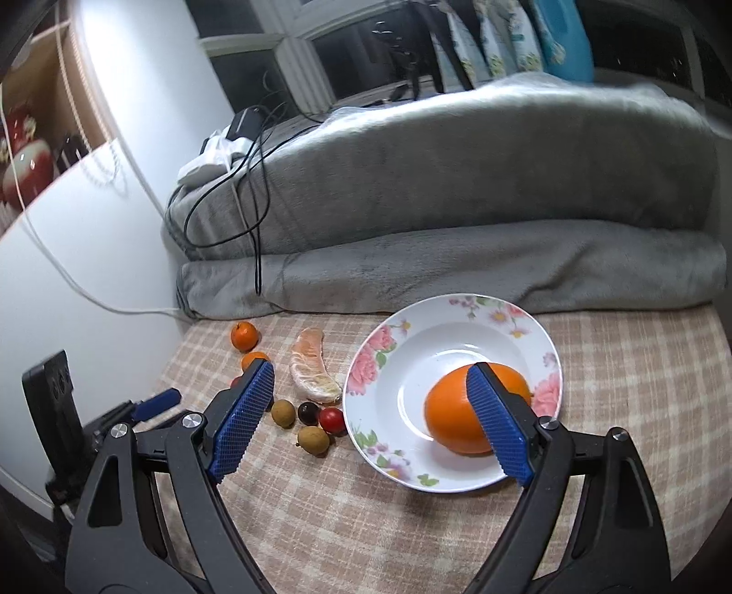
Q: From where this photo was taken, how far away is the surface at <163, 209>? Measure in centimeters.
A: Roughly 41.9 centimeters.
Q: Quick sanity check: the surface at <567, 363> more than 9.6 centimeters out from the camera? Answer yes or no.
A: Yes.
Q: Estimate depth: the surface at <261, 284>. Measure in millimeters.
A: Roughly 375 millimeters.
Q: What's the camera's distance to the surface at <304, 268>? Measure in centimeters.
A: Roughly 33.7 centimeters.
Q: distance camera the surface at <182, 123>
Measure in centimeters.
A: Roughly 42.7 centimeters.
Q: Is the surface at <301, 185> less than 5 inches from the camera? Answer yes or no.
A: No.
